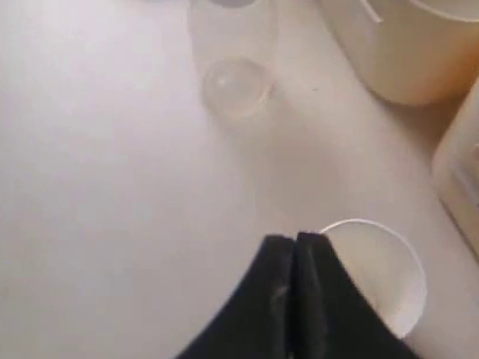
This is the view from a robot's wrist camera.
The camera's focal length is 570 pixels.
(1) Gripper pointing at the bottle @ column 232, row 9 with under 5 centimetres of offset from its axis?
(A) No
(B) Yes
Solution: (B)
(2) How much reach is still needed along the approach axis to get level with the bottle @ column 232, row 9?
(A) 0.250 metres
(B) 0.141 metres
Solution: (A)
